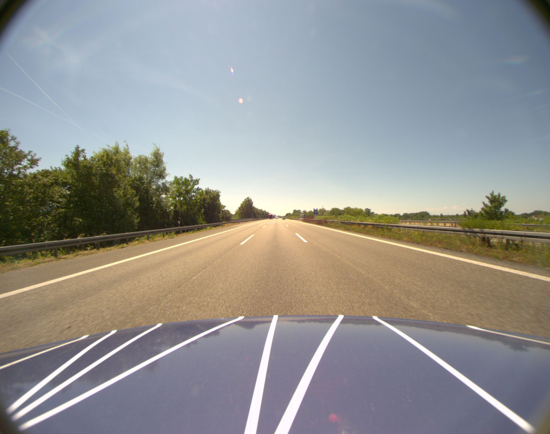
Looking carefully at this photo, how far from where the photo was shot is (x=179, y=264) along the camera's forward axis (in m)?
7.16

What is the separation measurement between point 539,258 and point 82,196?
888 inches

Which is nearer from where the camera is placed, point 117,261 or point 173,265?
point 173,265

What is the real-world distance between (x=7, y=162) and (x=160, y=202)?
1220 centimetres

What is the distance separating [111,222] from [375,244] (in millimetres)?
18095

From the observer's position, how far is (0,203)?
11.1 meters

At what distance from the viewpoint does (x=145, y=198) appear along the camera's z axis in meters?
21.4

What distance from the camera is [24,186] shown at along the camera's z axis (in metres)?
10.4

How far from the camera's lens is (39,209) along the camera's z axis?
10554 millimetres

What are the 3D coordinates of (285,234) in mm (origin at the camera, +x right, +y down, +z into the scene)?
(866, 1384, 17301)

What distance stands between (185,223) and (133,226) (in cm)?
1077

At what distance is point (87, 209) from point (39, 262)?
9.60 meters

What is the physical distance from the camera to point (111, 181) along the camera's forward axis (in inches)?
533

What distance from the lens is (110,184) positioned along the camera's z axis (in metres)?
13.7

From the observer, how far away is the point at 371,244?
1027 centimetres

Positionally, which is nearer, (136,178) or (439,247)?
(439,247)

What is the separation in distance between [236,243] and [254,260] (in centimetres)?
519

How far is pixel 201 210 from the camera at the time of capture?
1432 inches

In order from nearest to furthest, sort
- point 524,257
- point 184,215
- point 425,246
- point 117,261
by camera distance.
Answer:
1. point 524,257
2. point 117,261
3. point 425,246
4. point 184,215

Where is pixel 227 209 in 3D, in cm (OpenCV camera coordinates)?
(-1289, -247, 5116)

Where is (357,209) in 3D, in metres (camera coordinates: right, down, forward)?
(32.42, -3.67, 77.07)

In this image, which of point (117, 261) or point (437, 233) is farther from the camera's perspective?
point (437, 233)

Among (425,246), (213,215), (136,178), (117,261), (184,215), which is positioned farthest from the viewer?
(213,215)
